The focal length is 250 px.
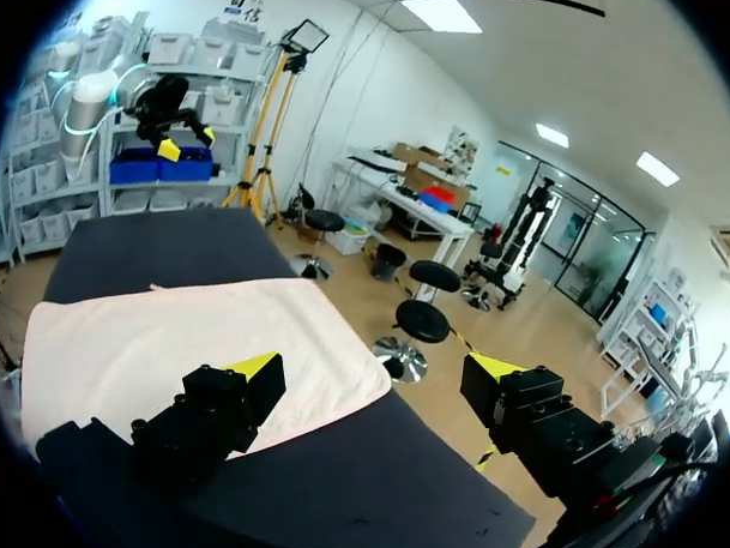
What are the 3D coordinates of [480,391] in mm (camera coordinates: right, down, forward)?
(47, 49, 89)

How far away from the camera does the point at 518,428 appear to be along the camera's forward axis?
6.0 cm

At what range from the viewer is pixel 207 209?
0.74 metres

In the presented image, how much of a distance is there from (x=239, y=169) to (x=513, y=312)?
320.1cm

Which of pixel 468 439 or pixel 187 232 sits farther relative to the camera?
pixel 468 439

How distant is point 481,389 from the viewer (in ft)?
0.29

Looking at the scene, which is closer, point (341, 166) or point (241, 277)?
point (241, 277)

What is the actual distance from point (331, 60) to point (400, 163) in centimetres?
139.8

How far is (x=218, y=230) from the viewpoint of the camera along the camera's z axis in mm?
648

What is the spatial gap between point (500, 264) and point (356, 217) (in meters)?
1.79

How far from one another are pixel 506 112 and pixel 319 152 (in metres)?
3.46

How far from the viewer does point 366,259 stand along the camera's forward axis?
2.51 m

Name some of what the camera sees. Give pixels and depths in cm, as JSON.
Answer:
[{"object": "tabletop", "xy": [168, 245], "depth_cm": 51.1}, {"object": "towel", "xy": [168, 335], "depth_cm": 32.5}]

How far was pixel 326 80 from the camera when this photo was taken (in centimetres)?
205.6

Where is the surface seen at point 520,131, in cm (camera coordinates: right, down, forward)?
(314.6, -291.5, 381.9)

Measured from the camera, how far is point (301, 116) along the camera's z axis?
2178 mm

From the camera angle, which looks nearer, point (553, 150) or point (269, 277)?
point (269, 277)

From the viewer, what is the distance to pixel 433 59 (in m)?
2.52
